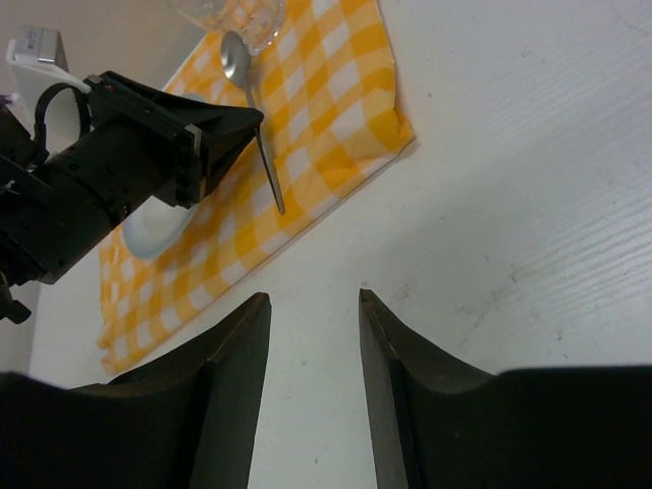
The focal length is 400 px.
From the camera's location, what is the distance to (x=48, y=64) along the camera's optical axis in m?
0.27

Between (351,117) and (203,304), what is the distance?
216 mm

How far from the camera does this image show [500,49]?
0.783 ft

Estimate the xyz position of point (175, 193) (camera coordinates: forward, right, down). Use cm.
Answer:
(30.3, -11.5, -4.1)

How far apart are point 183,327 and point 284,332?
143 millimetres

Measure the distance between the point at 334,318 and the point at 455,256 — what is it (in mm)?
94

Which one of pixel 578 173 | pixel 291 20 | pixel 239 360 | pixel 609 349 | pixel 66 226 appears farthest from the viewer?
pixel 291 20

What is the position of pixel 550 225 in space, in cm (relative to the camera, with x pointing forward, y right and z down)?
(19.8, 11.0, -1.1)

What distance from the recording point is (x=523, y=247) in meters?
0.20

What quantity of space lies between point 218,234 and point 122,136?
126 mm

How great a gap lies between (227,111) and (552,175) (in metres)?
0.24

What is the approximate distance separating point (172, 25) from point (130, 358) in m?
0.42

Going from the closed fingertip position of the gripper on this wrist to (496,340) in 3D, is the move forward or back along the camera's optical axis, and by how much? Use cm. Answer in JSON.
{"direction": "forward", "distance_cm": 5.4}

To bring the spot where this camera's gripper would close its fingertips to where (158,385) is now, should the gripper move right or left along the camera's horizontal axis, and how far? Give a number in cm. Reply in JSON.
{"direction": "left", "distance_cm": 2.3}

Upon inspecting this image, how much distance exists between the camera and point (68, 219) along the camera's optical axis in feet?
0.75

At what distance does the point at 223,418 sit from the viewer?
0.08 metres

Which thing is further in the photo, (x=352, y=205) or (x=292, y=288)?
(x=292, y=288)

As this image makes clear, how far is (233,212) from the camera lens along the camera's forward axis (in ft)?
1.16

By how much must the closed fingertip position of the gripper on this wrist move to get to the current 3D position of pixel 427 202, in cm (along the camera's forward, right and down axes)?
(9.9, 6.6, -4.7)

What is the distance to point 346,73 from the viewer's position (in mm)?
296

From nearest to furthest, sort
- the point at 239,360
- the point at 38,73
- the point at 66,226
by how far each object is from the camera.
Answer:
1. the point at 239,360
2. the point at 66,226
3. the point at 38,73

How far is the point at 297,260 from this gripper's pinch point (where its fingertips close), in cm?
16.4

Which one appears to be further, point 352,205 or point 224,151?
point 224,151

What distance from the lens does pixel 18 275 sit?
8.96 inches

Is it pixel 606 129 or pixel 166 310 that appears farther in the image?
pixel 166 310

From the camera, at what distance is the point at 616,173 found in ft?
0.61

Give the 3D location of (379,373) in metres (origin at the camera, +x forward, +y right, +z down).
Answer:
(0.085, 0.011, 0.027)
